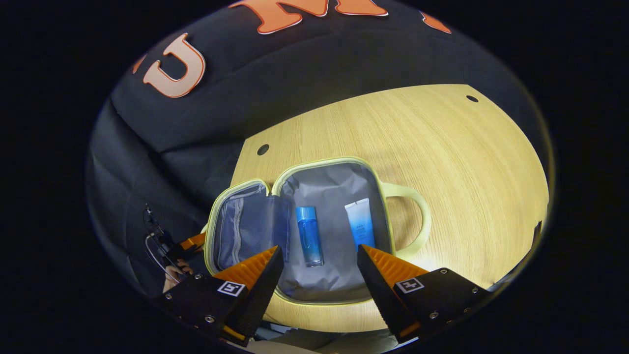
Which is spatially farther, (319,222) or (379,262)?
(319,222)

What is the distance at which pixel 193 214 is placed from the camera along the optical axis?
62.4 cm

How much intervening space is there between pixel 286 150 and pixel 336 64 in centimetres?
35.4

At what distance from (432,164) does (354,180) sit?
19.4cm

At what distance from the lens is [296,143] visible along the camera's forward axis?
49.6cm

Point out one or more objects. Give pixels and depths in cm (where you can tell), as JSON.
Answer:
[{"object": "suitcase handle", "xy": [418, 216], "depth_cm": 25.2}, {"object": "light wooden table", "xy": [467, 172]}, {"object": "blue-and-white tube", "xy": [360, 223], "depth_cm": 27.4}, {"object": "blue bottle", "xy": [309, 236], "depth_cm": 28.8}]

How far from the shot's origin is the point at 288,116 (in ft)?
1.79

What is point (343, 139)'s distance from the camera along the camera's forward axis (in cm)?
42.7

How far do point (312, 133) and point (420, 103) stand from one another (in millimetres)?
398

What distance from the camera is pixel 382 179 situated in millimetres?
325

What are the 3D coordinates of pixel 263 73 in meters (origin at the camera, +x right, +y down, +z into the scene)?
(-0.151, -0.360, 0.340)

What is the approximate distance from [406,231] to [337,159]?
212 mm

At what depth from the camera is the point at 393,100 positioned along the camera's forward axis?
42.7 centimetres

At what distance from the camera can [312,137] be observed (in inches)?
18.88

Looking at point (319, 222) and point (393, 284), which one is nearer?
point (393, 284)

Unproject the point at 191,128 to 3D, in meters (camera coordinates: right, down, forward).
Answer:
(-0.496, -0.242, 0.452)

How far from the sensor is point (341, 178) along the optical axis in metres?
0.33
